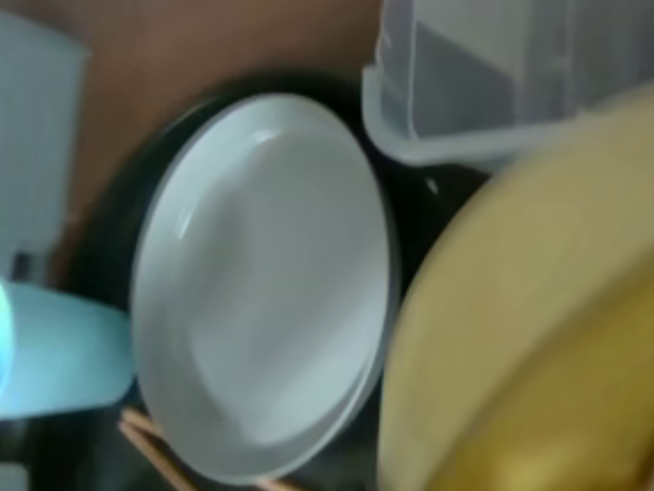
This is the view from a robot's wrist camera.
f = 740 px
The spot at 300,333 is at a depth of 0.356 m.
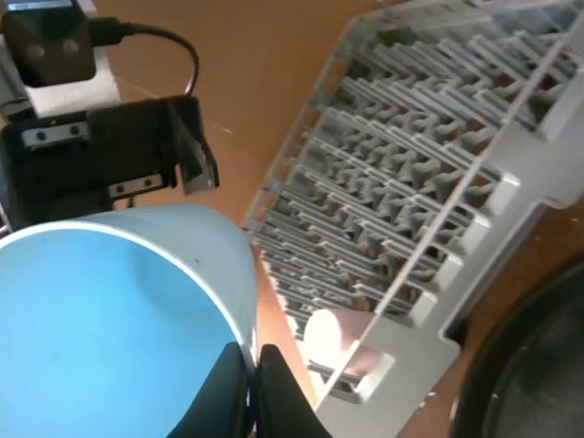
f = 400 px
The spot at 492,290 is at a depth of 0.390 m.
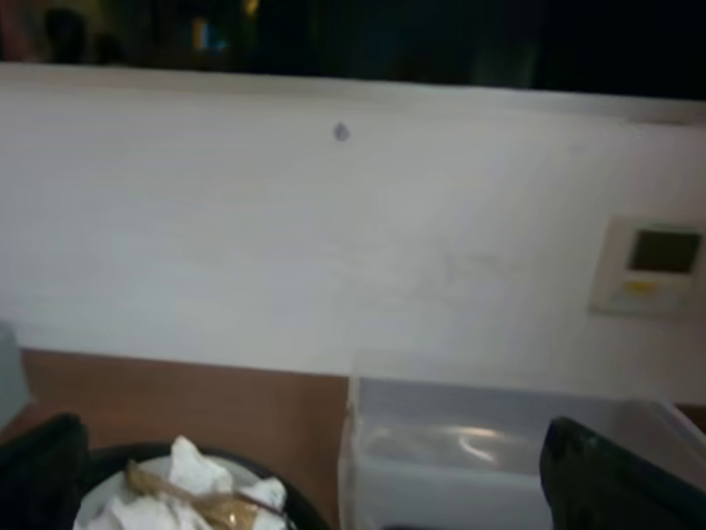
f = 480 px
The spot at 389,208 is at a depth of 0.605 m.
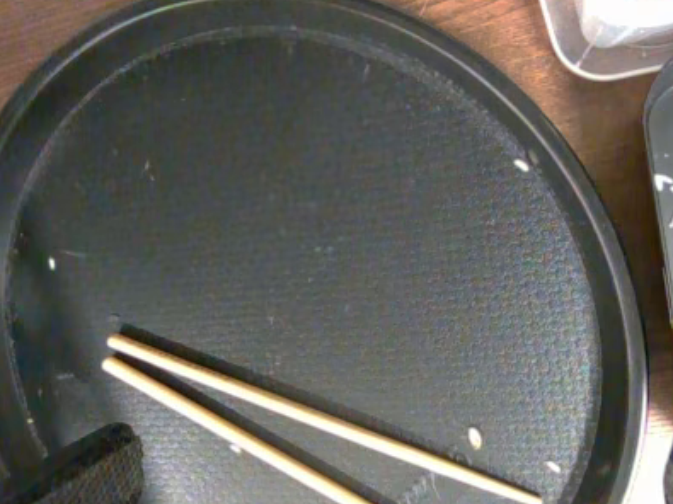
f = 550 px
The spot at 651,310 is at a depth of 0.228 m.
